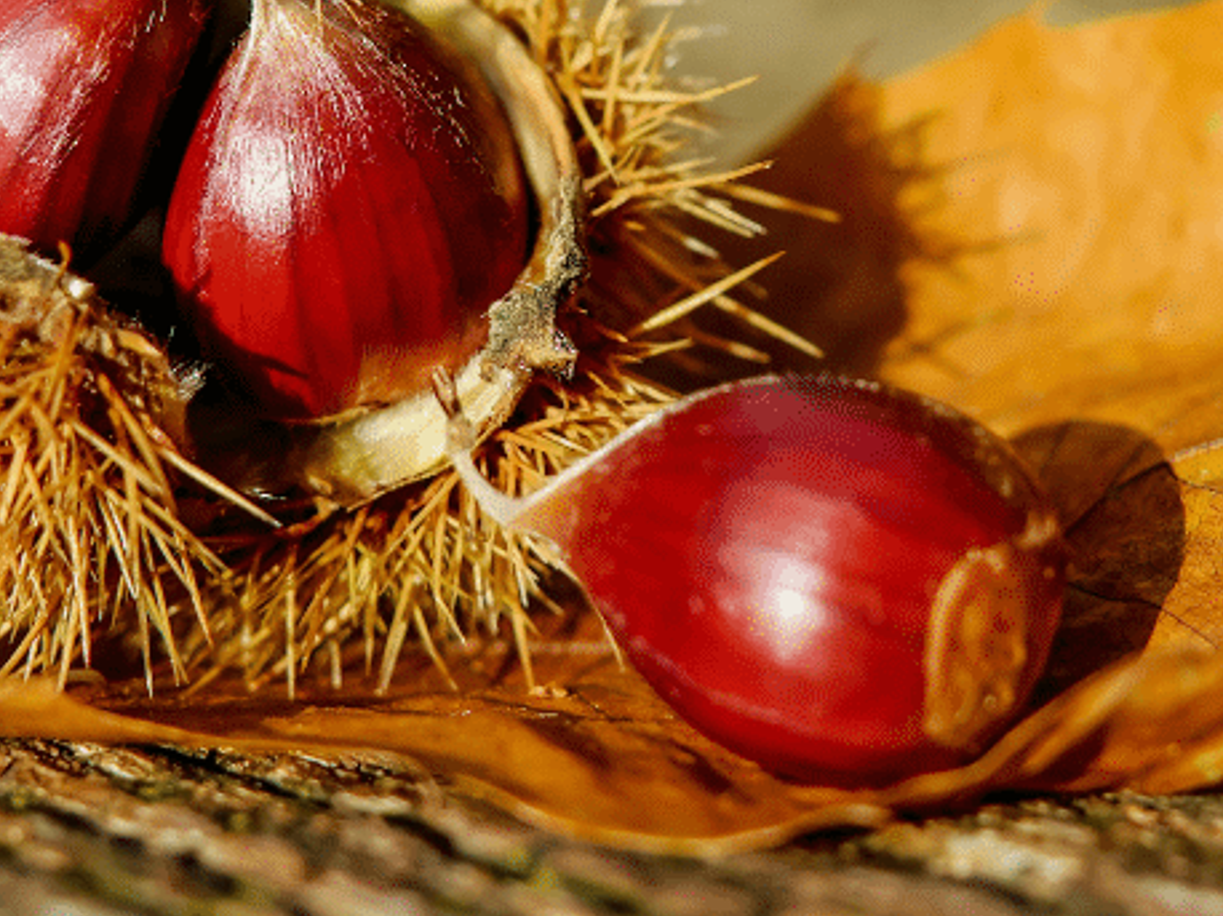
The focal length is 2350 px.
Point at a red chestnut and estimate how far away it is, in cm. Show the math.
Pixel: (815, 570)
Opposite edges: (457, 463), (1045, 639)
Size in pixels = √((1045 - 457)² + (639 - 463)²) = 614 px
True size ≈ 3.5 cm
Depth = focal length × true size / size in pixels = 2350 × 3.5 / 614 = 13.4 cm
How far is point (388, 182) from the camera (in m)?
0.149
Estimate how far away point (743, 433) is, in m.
0.139
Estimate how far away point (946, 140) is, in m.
0.191
